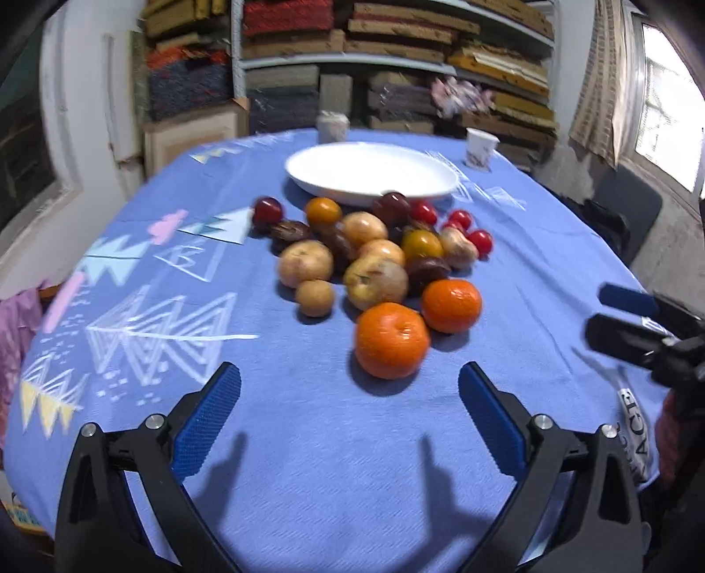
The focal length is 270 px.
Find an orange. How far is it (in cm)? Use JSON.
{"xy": [392, 341], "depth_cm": 14.9}
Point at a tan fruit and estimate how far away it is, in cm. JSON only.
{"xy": [307, 259], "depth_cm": 20.9}
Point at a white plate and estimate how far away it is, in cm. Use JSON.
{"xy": [351, 172], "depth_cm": 41.7}
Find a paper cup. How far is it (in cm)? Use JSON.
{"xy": [480, 144], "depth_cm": 45.8}
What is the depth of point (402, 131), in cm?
130.9
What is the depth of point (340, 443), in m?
0.138
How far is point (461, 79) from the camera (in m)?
1.097
